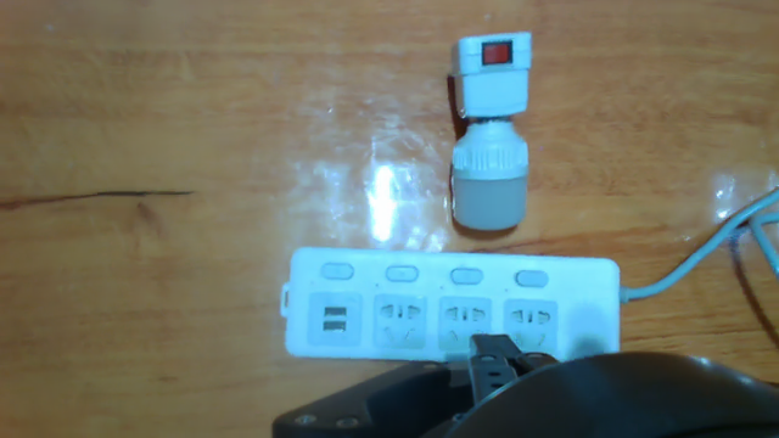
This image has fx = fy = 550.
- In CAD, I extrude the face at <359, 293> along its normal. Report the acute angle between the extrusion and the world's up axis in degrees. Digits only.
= 1
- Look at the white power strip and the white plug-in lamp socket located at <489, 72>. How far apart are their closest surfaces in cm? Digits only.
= 1.6
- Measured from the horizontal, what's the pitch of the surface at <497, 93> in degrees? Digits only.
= 29
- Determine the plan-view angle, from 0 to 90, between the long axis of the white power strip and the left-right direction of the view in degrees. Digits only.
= 2
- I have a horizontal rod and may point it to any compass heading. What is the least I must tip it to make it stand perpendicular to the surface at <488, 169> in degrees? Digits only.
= 75
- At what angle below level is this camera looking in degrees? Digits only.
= 84
